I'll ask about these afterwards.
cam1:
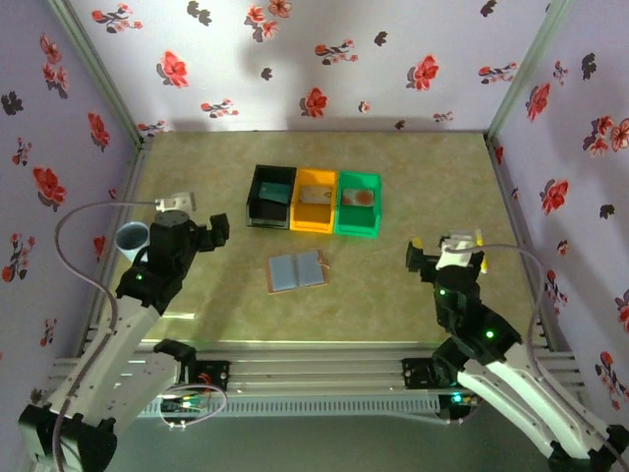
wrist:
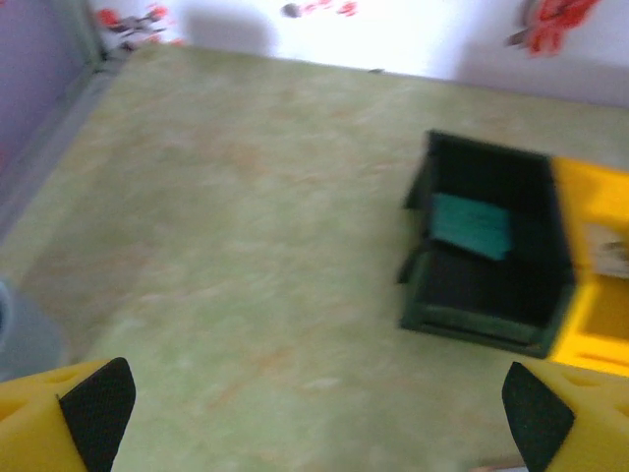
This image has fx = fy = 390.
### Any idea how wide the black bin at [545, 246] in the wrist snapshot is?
About 4.6 inches across.

